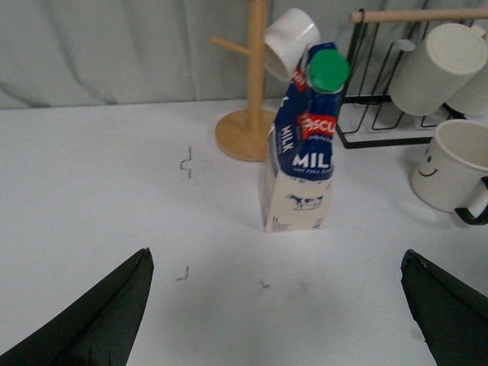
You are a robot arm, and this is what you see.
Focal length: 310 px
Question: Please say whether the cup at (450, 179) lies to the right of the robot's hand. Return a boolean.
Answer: true

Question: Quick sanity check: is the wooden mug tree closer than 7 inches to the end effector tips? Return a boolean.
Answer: false

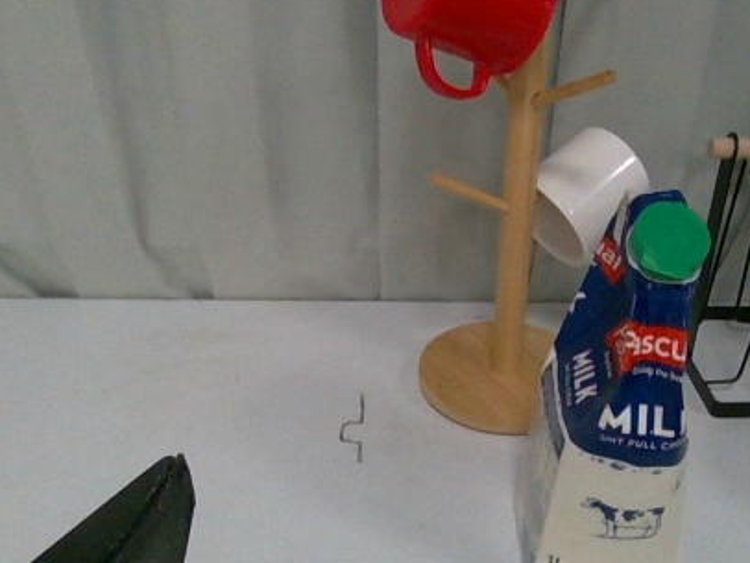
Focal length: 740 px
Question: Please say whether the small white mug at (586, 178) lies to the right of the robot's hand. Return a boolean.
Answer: true

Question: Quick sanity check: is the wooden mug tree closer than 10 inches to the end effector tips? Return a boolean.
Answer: false

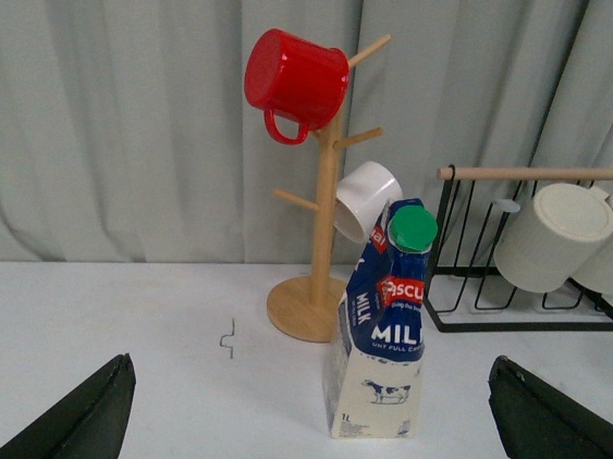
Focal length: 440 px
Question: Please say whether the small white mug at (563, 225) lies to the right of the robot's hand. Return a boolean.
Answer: true

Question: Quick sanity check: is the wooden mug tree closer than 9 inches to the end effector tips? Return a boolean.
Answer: false

